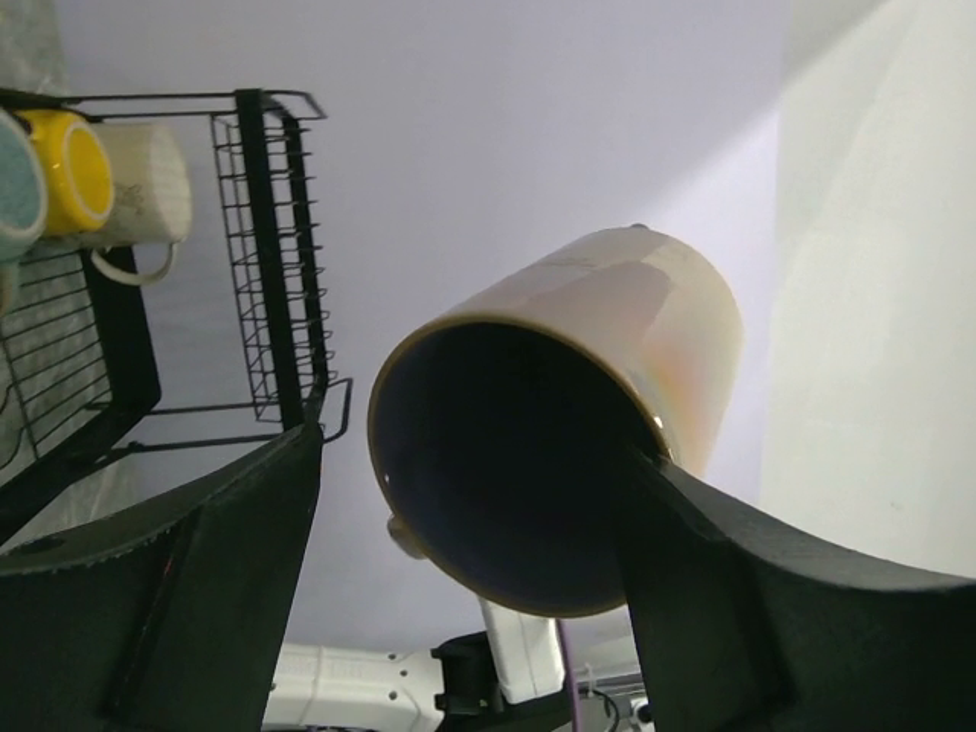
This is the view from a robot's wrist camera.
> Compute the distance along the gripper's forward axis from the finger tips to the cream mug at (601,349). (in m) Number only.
0.008
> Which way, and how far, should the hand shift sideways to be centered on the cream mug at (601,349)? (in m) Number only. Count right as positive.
0.032
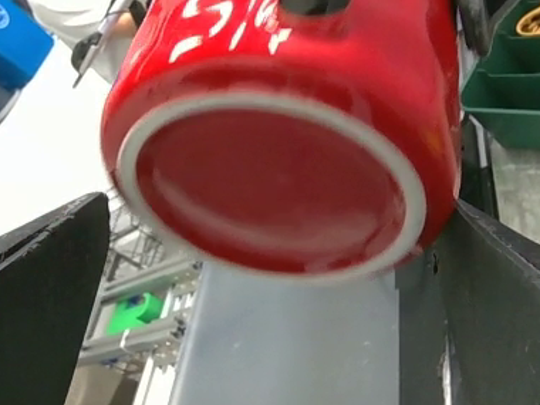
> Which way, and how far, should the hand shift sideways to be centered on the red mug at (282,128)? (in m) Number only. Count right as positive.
0.004
